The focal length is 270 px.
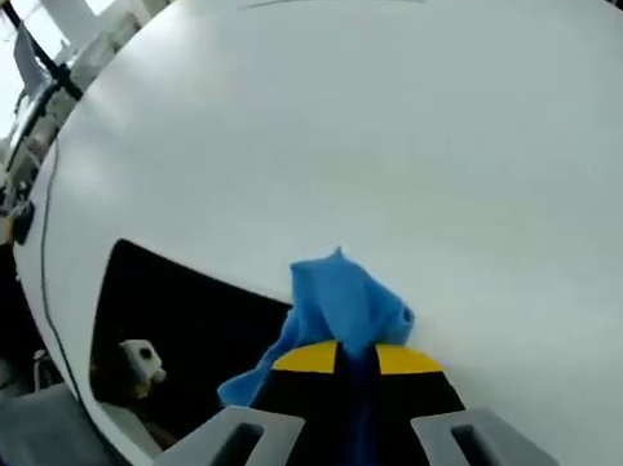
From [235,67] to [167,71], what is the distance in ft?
0.465

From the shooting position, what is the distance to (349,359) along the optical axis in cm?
10.0

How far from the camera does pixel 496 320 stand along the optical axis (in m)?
0.114

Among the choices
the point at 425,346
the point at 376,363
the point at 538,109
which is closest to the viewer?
the point at 376,363

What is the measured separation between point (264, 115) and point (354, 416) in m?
0.207

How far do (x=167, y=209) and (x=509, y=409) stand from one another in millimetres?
266

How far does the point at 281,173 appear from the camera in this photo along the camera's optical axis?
0.177m

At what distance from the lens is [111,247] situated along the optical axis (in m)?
0.202

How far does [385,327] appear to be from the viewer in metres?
0.107

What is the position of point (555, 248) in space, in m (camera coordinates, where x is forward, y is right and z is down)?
(0.114, 0.144, 0.011)

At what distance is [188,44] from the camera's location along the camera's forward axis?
0.313m

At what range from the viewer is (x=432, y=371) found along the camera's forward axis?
0.263 feet

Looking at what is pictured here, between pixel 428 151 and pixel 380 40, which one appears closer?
pixel 428 151

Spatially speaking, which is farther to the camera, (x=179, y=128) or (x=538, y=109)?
(x=179, y=128)

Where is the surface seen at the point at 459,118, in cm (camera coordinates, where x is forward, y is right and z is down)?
(15.9, 10.2, -8.1)

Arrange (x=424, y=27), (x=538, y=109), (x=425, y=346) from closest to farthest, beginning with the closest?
1. (x=425, y=346)
2. (x=538, y=109)
3. (x=424, y=27)

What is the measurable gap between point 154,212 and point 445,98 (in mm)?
245

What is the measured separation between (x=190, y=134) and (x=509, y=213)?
10.07 inches

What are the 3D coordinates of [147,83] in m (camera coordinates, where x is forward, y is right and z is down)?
(0.299, -0.245, -0.209)

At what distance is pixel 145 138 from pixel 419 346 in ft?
1.004

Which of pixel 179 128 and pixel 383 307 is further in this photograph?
pixel 179 128

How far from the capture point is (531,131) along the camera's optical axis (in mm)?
141

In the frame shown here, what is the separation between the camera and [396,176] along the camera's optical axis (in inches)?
6.13
